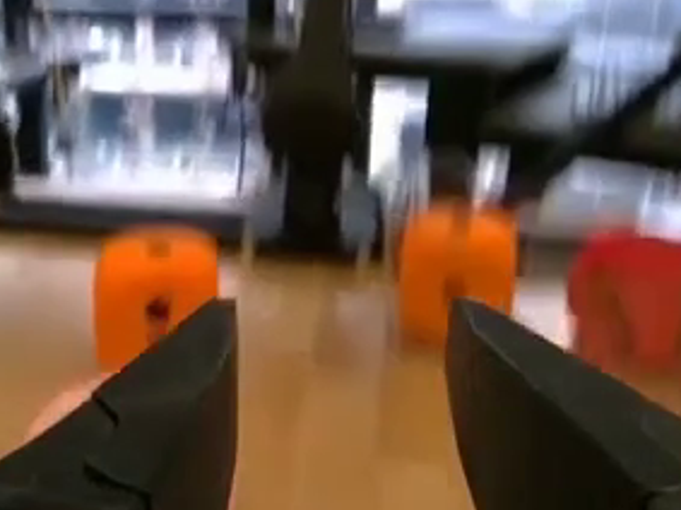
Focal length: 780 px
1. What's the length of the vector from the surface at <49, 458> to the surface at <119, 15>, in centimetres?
roughly 325.9 cm
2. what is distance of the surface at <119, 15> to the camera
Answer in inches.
roughly 119.7 in
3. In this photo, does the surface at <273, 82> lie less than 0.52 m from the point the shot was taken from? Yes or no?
no
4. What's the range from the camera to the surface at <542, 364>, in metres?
roughly 0.087 m
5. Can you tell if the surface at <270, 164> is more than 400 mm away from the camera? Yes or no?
yes
